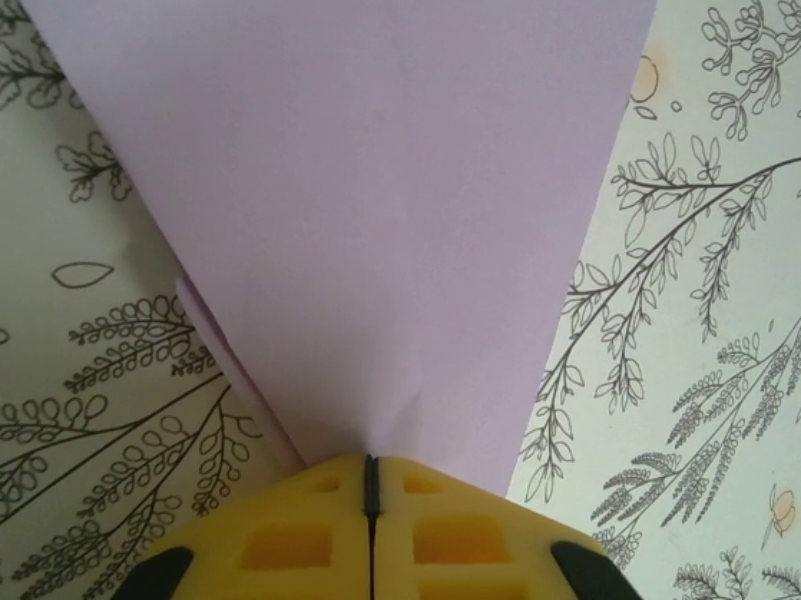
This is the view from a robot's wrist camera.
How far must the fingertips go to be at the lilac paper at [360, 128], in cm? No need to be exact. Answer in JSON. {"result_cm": 6}
